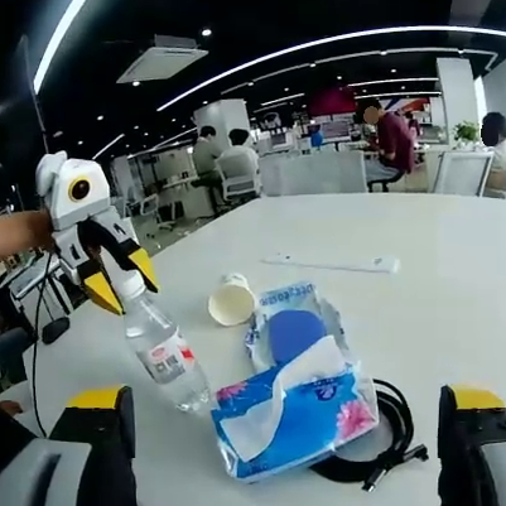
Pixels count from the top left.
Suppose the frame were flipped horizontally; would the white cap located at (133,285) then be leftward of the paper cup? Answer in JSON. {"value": "no"}
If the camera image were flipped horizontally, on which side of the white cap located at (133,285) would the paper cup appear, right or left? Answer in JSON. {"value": "left"}
